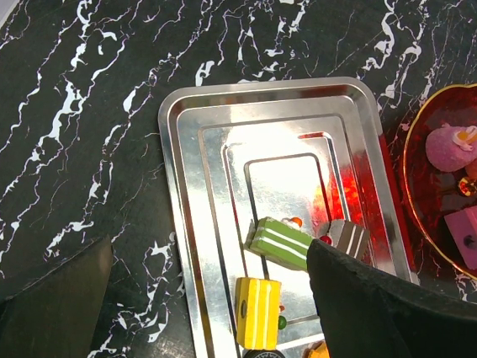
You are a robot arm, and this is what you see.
Estimate the yellow sweet located at 257,295's real width, not how big it looks in the image. (Unit: centimetres) Reply in plain English.
The yellow sweet located at 257,295: about 4.3 centimetres.
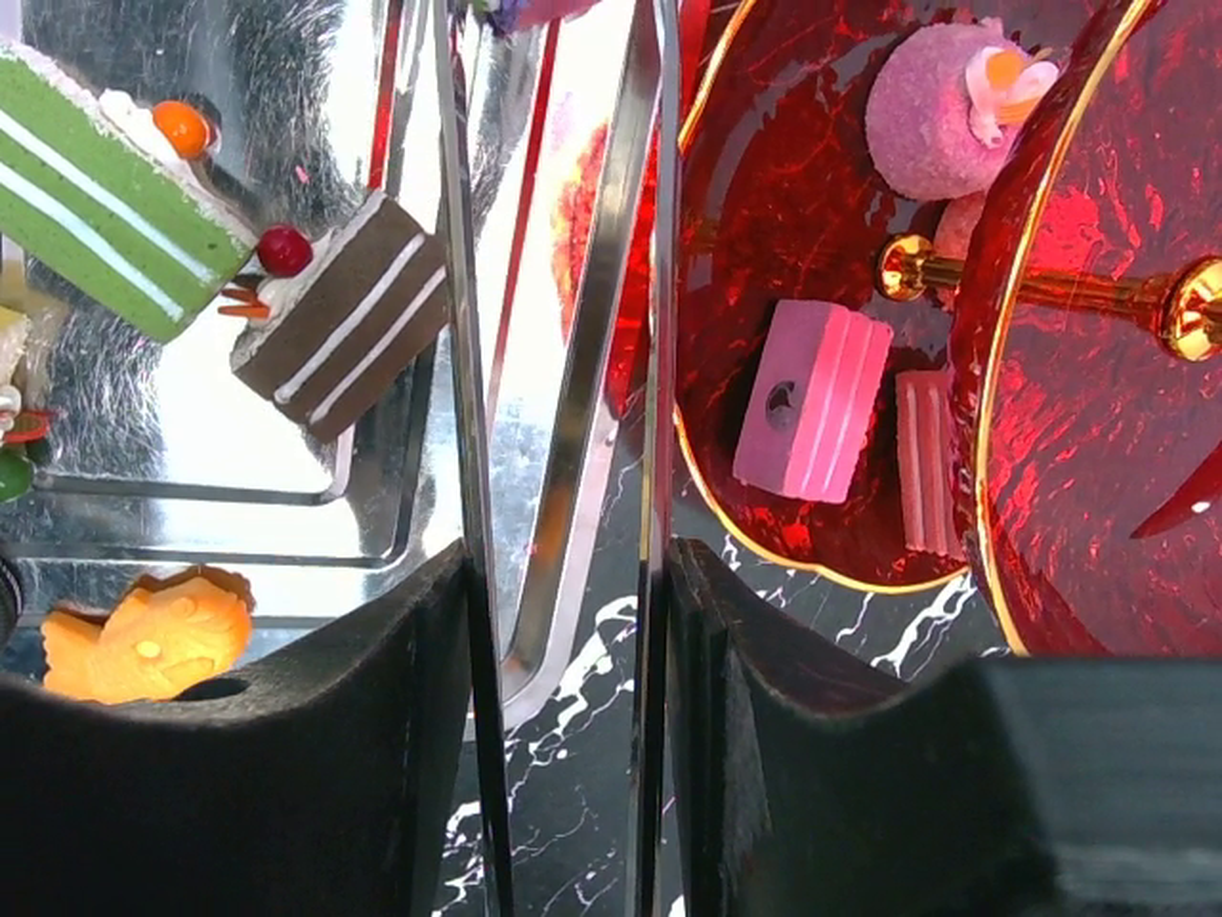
Estimate the pink sweet located at 825,352's real width, not how big it looks in the image. (Unit: centimetres) Reply in plain English.
The pink sweet located at 825,352: about 4.1 centimetres.
